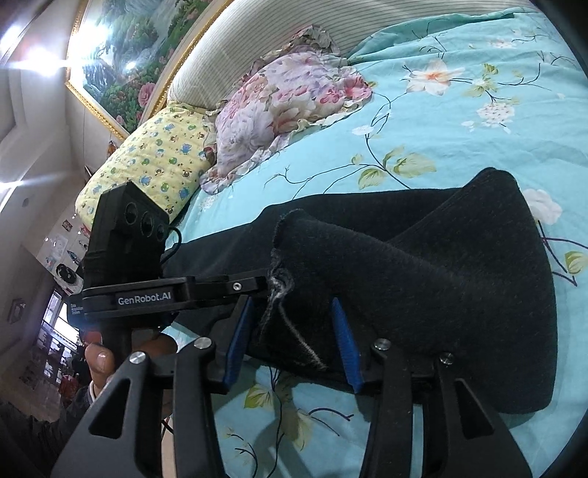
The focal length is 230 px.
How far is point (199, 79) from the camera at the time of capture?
51.5 cm

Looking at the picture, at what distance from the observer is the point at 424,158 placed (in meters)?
0.174

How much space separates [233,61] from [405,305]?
66.5 centimetres

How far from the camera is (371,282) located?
0.355 feet

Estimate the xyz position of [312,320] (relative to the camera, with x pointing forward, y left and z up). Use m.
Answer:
(0.123, -0.011, -0.044)

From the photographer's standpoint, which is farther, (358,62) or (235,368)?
(358,62)

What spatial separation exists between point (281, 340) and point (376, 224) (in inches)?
3.96

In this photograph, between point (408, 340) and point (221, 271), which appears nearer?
point (408, 340)

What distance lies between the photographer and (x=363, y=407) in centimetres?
9.5

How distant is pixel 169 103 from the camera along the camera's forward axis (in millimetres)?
605

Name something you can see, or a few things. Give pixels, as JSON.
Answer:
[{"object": "headboard", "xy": [221, 37]}, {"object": "framed painting", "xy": [121, 55]}]

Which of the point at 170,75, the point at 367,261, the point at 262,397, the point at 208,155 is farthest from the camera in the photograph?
the point at 170,75

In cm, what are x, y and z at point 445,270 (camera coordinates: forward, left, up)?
(9.6, -7.8, -1.4)

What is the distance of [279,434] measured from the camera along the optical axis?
11.4 cm

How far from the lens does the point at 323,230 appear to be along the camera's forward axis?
0.127 metres

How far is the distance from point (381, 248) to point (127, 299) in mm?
135

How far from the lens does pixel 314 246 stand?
126 mm

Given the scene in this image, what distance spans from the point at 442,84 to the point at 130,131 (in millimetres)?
1615
